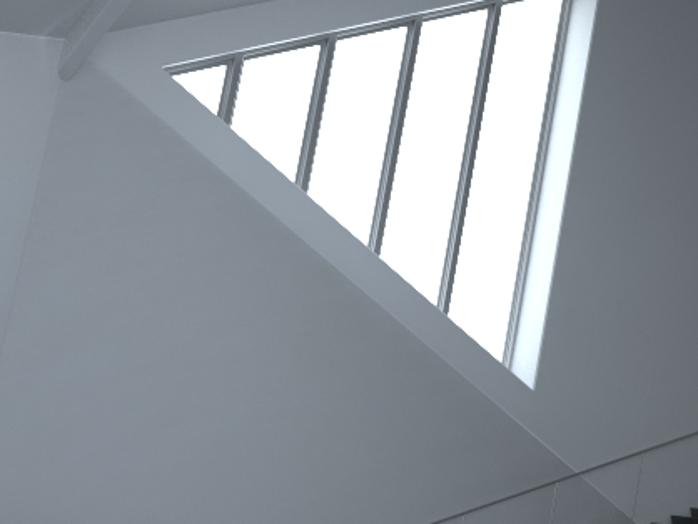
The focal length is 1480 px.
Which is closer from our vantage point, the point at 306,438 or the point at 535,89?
the point at 306,438

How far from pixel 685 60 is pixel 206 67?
7.79 metres

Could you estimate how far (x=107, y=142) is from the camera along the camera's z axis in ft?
53.3

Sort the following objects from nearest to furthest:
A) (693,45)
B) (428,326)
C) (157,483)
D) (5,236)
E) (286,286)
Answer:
(5,236) < (157,483) < (286,286) < (428,326) < (693,45)

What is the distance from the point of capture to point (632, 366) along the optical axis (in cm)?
2113

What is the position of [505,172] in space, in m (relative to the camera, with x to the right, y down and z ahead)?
(2.11, -1.22, 20.67)

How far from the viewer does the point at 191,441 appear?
1676 cm

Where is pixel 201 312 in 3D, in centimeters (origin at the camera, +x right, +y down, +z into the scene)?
(-169, 58, 1691)

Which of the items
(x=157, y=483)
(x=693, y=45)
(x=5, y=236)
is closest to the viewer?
(x=5, y=236)

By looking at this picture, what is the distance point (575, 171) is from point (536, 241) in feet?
3.52

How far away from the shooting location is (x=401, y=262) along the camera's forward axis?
19.5m

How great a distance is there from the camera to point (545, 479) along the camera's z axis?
65.8ft

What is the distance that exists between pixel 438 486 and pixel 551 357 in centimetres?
254

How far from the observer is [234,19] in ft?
56.8

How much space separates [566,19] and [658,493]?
676 centimetres

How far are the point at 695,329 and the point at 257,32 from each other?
8.30 m

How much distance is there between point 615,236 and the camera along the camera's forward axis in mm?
21029

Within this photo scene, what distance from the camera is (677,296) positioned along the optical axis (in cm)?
2173

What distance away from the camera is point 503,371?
775 inches

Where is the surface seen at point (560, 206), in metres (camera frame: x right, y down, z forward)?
(2.82, -0.75, 20.51)

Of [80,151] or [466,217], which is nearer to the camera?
[80,151]

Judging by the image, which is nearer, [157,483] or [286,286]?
[157,483]

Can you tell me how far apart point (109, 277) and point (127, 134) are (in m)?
1.63
